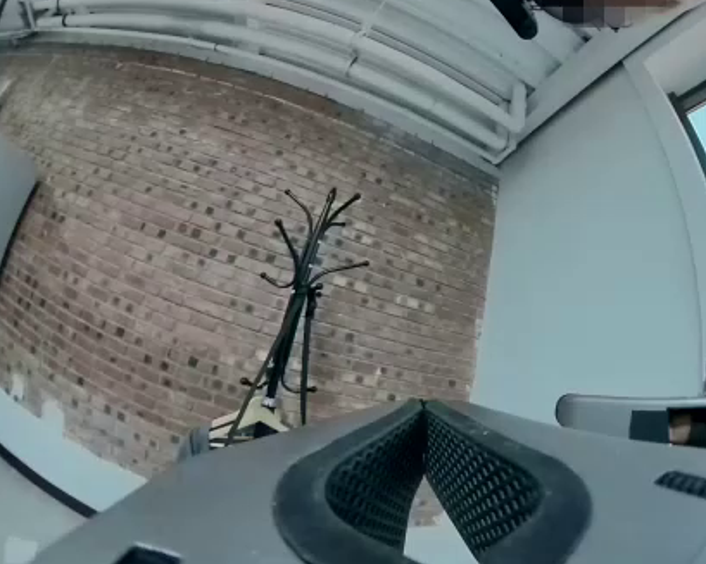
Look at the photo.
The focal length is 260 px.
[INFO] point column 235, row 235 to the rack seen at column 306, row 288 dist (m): 0.542
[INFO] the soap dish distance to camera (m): not visible
